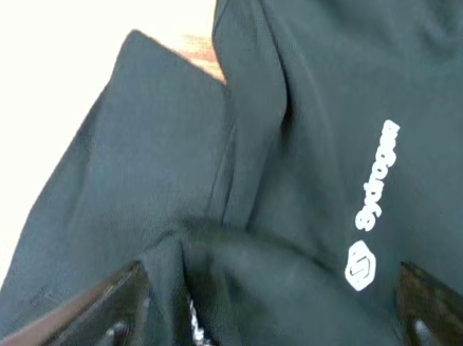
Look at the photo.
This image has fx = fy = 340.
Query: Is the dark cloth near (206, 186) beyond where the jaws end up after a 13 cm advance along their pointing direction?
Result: nope
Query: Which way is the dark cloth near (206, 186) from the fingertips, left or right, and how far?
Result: left: 3.2 cm
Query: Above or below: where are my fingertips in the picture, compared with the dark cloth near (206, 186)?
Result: below
